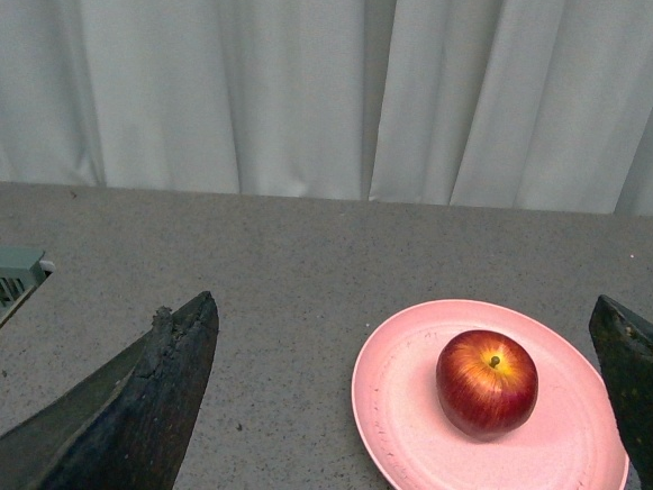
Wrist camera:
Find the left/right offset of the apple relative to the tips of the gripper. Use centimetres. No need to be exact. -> right 9 centimetres
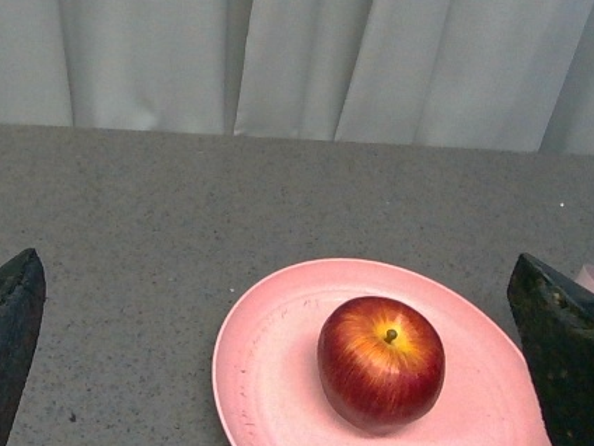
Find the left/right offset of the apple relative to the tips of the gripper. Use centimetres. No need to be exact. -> right 9 centimetres
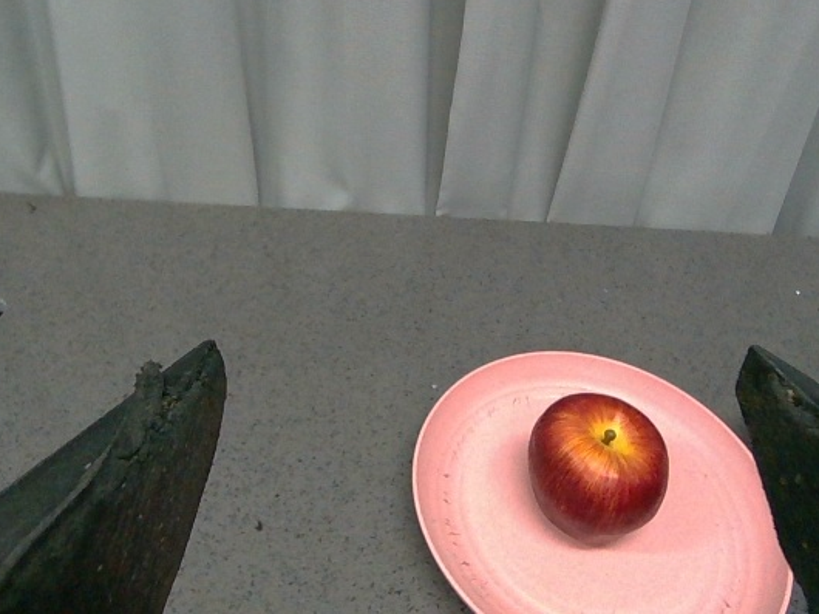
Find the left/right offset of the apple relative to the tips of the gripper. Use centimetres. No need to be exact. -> right 9 centimetres
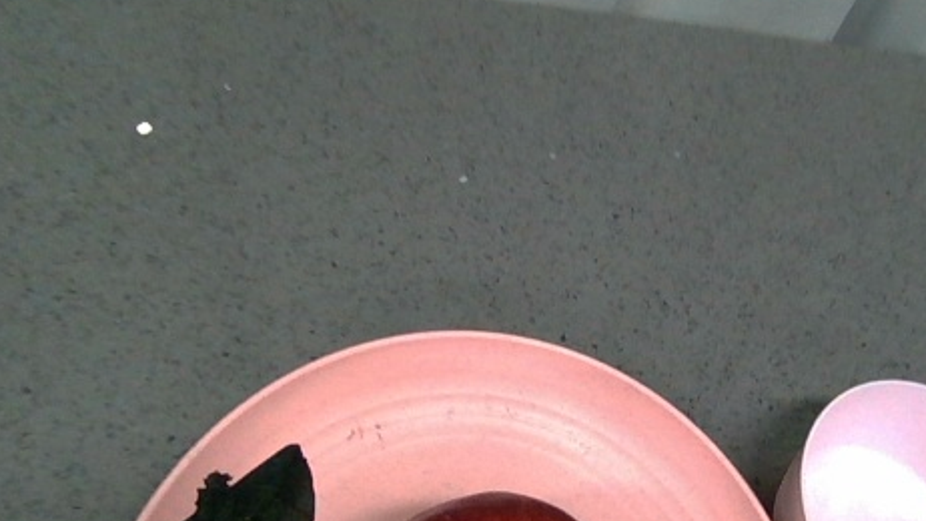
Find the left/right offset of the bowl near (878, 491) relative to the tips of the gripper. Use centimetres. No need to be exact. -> right 13 centimetres
